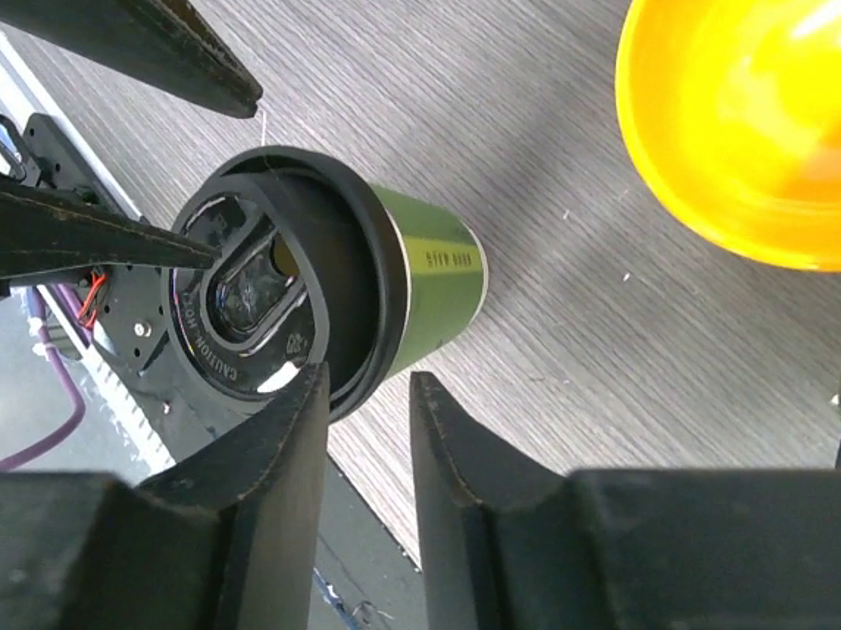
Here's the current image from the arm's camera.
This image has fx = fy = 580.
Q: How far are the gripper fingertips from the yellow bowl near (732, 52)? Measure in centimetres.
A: approx 15.6 cm
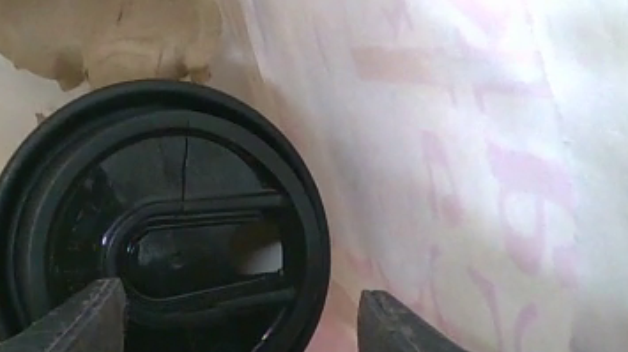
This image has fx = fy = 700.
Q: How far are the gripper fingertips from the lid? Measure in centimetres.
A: approx 4.2 cm
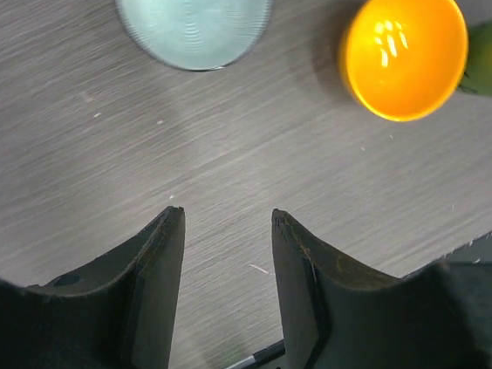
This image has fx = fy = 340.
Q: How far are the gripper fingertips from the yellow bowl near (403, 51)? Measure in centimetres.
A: approx 27.0 cm
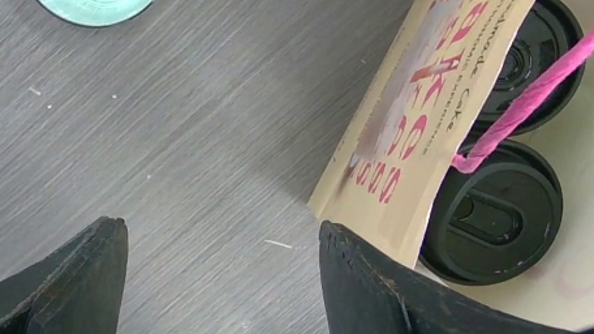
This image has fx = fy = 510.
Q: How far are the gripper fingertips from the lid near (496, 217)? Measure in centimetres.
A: approx 19.6 cm
